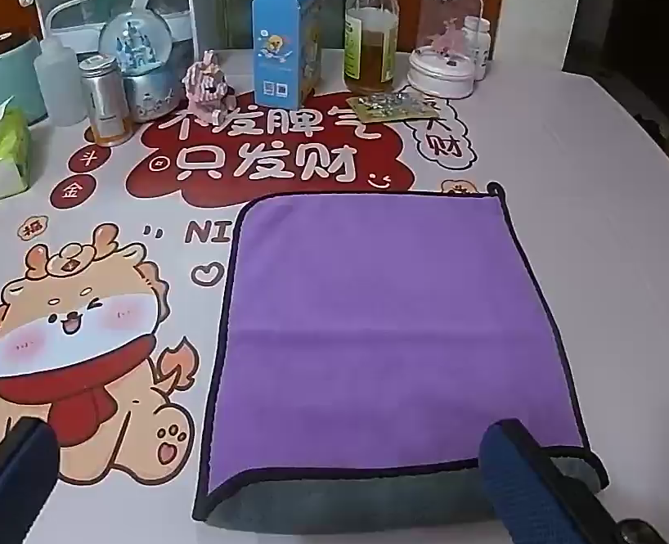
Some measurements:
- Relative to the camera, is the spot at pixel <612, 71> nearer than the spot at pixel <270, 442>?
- no
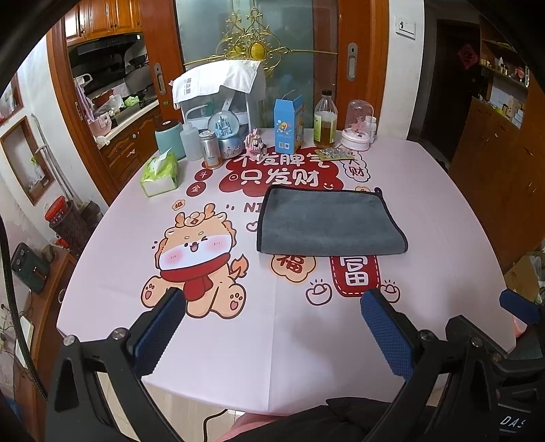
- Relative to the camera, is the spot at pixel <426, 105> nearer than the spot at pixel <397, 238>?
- no
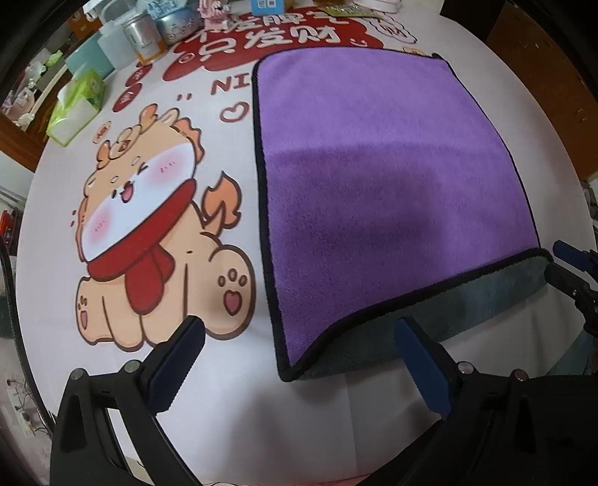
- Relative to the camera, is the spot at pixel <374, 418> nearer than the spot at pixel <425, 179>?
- yes
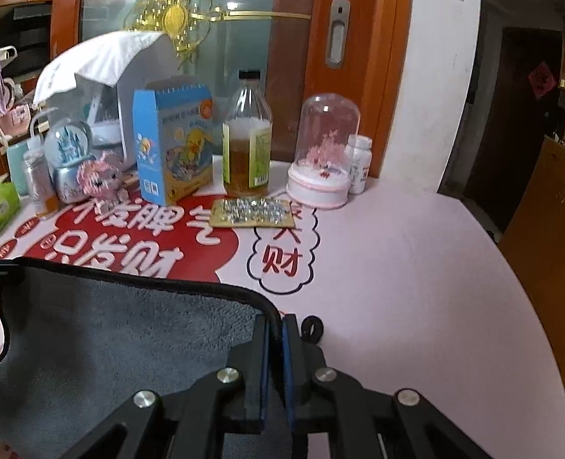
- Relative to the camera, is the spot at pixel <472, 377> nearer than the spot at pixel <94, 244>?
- yes
